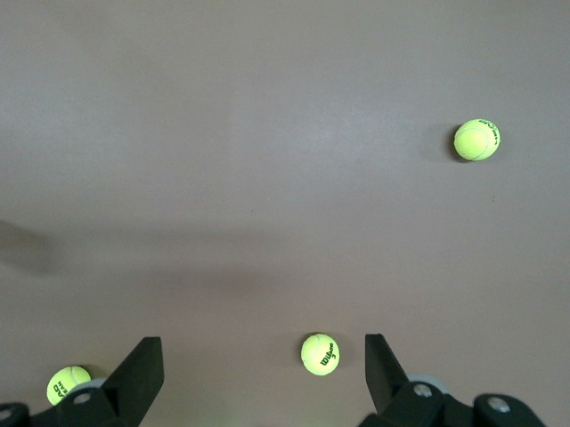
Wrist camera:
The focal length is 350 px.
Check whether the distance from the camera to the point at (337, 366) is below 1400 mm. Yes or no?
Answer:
yes
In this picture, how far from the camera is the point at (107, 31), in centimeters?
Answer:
From the lens, the point at (107, 31) is about 57.9 cm away.
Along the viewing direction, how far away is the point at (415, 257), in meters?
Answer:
The distance between the lens and the point at (415, 257) is 0.629 m.
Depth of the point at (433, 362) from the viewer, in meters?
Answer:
The distance from the camera to the point at (433, 362) is 0.656 m.
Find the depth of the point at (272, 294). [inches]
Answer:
The point at (272, 294) has a depth from the camera of 25.1 in.
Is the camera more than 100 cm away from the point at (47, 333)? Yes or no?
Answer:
no
